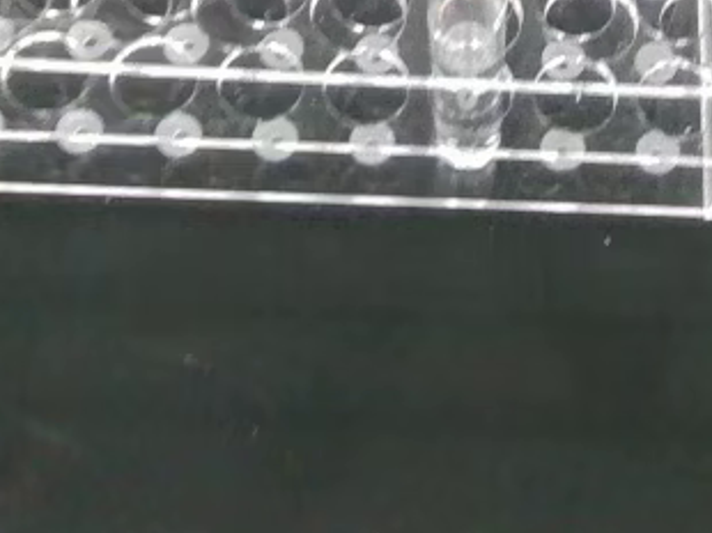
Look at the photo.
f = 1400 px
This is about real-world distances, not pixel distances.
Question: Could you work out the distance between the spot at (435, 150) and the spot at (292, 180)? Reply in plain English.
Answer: Straight line: 4 cm.

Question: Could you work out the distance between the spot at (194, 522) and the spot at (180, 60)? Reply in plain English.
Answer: Straight line: 11 cm.

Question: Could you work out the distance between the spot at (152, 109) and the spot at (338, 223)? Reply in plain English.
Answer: Straight line: 5 cm.

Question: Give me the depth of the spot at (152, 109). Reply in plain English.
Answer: About 34 cm from the camera.

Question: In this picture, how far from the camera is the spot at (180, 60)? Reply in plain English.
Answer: Roughly 33 cm from the viewpoint.

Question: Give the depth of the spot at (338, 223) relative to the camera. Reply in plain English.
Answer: It's about 34 cm away.

